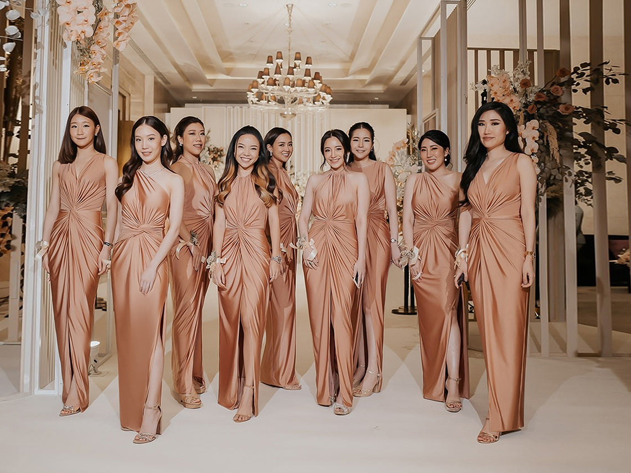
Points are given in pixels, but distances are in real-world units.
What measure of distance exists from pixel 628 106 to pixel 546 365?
237 cm

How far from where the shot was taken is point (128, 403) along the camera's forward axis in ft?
10.6

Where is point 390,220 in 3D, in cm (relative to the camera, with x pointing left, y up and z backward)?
(-53, 11, -428)

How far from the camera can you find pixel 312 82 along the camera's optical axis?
405 inches

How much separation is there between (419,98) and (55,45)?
4362 millimetres

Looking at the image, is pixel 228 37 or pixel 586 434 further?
pixel 228 37

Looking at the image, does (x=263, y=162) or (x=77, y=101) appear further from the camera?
(x=77, y=101)

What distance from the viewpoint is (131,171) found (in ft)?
10.9

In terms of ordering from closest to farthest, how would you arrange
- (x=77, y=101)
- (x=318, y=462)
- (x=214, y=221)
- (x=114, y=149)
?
(x=318, y=462)
(x=214, y=221)
(x=77, y=101)
(x=114, y=149)

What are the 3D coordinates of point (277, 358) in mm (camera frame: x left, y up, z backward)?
(282, -887, -4351)

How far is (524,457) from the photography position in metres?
3.04

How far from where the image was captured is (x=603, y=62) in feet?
17.0

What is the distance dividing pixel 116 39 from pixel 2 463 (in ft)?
9.12

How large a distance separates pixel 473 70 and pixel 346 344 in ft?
30.6

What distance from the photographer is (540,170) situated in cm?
522

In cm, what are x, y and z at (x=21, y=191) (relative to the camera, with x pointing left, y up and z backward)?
(278, 42, -553)

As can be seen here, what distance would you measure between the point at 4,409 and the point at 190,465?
158 cm

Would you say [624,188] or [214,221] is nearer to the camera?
[214,221]

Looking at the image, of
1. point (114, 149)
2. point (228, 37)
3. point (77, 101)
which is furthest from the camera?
point (228, 37)

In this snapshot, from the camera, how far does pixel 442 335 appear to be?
13.3 feet

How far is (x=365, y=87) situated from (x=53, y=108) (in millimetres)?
10572

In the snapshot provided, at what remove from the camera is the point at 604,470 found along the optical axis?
9.48ft

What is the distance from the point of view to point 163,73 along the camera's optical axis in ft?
40.7
